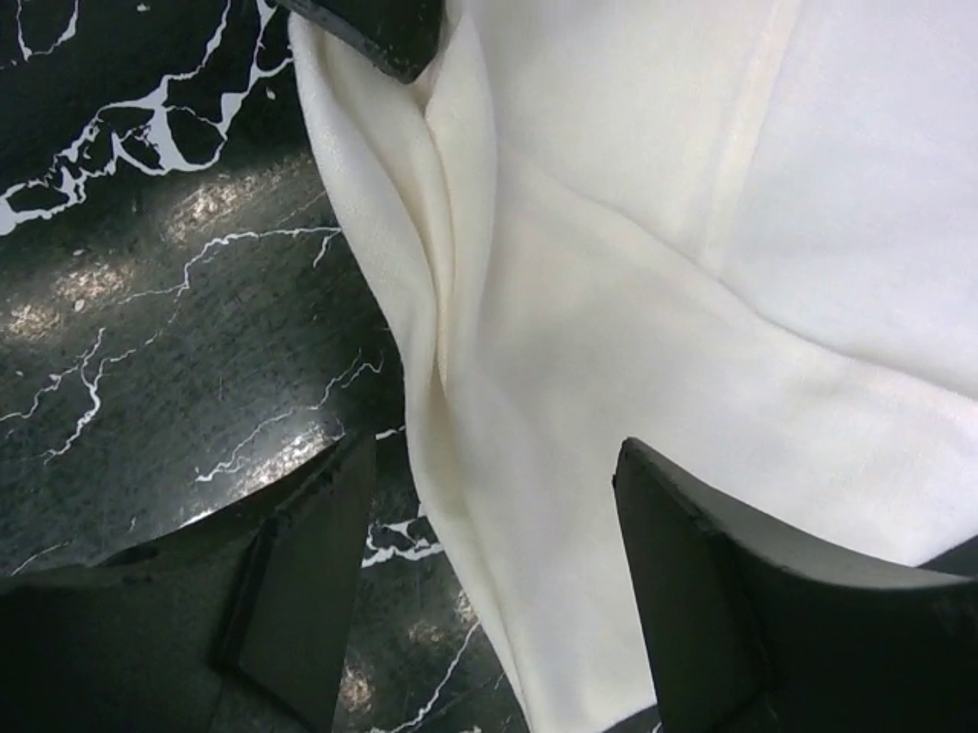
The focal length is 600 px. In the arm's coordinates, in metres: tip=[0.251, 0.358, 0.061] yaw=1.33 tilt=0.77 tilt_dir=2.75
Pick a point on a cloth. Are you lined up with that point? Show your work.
Cloth: at (674, 225)
Where the gripper would land if lowered straight down: (474, 425)
Gap right in the image ≈ 0.066 m
Gap up in the image ≈ 0.062 m
Image right, in the arm's axes = (cos(yaw), sin(yaw)) = (cos(1.33), sin(1.33)) = (0.238, 0.971)
Image up, in the arm's axes = (-sin(yaw), cos(yaw)) = (-0.971, 0.238)
Move = gap right · image right + gap up · image up = 0.066 · (0.238, 0.971) + 0.062 · (-0.971, 0.238) = (-0.044, 0.079) m
Target = tip + move = (0.251, 0.358) + (-0.044, 0.079) = (0.207, 0.437) m
Length of the move = √((-0.044)² + 0.079²) = 0.090 m
Lined up (within 0.02 m)? 0.090 ≥ 0.02, so no
